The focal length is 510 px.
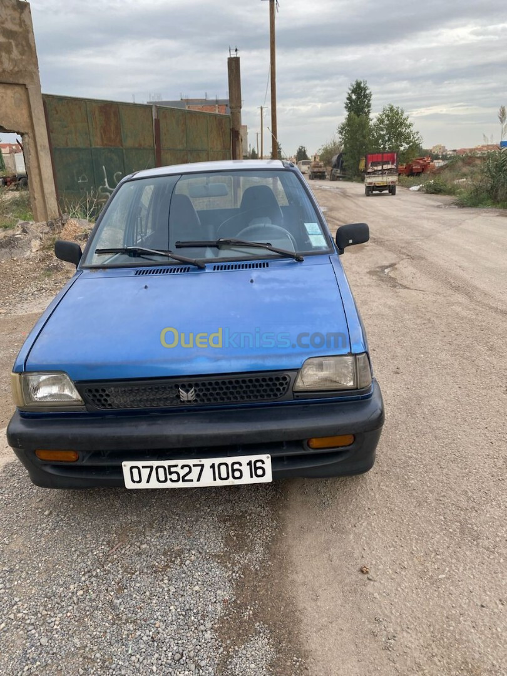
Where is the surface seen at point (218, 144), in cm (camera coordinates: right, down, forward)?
(-127, -706, 1852)

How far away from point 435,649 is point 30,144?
11.7 m

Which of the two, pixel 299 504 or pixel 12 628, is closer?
pixel 12 628

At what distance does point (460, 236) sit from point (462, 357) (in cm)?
768

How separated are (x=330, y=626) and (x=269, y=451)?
0.72 metres

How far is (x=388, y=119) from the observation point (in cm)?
5231

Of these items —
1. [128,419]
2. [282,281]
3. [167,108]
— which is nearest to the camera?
[128,419]

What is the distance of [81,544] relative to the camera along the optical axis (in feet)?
8.11

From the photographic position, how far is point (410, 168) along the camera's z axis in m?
43.6

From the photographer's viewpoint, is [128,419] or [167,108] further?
[167,108]

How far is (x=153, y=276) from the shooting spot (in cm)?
298

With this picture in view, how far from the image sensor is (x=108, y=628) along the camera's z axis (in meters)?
1.99

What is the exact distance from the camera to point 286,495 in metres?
2.76

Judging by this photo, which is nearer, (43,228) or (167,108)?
(43,228)

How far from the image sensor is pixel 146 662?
184cm

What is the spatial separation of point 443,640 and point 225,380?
1.30 metres

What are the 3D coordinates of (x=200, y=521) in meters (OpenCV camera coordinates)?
(-0.27, 0.94, 2.59)

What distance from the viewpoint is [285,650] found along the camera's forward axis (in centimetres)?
187

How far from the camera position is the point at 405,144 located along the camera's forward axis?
5281cm

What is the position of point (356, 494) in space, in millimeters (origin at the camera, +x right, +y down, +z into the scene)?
(558, 849, 2744)

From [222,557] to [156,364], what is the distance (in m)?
0.95

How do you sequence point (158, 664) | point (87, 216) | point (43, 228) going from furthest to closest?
point (87, 216)
point (43, 228)
point (158, 664)

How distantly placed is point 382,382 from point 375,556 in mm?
1943
